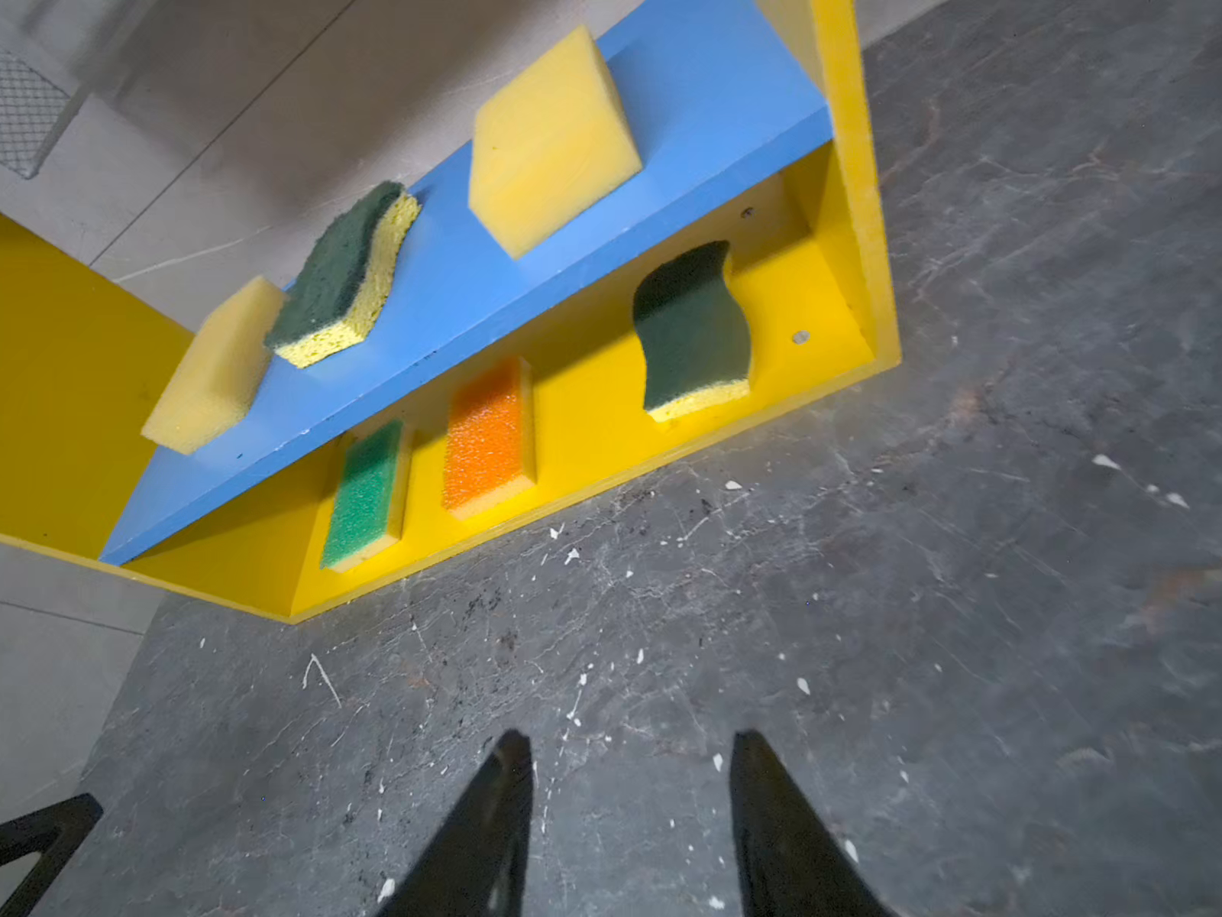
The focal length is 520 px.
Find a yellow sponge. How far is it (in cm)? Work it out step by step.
Pixel: (554, 147)
Edges: (470, 199), (616, 93)
Size in the image = √((616 − 470)² + (199 − 93)²) = 180 px
Physical size ≈ 7.1 cm
Depth = focal length × physical size ÷ size in the image = 520 × 7.1 ÷ 180 = 20.5 cm
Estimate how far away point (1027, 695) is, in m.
0.19
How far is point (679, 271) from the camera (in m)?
0.35
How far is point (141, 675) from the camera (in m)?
0.56
